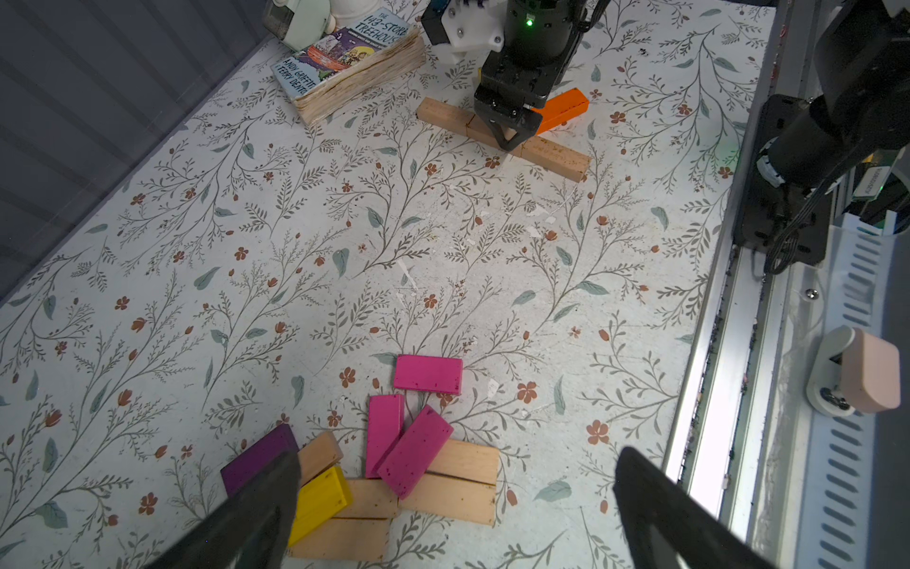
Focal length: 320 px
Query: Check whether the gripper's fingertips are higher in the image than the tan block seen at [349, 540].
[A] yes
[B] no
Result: A
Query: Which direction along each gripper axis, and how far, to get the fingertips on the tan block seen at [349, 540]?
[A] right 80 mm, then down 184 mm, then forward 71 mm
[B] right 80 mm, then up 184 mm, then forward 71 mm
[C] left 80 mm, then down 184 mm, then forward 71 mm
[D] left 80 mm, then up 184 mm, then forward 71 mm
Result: C
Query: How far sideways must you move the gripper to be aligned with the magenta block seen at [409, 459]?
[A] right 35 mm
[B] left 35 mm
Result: B
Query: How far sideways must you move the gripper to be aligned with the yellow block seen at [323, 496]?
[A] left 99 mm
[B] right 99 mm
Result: A
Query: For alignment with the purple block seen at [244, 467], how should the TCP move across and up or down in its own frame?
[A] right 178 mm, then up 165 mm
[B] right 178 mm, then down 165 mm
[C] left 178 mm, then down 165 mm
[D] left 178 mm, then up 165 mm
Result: C
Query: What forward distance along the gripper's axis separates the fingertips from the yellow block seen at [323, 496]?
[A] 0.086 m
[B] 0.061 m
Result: A
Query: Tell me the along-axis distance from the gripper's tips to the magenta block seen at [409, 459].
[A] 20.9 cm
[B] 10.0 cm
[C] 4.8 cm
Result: B
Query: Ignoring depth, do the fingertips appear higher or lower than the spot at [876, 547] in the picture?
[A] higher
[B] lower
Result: A
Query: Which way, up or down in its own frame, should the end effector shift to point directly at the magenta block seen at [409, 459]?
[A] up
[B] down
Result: B
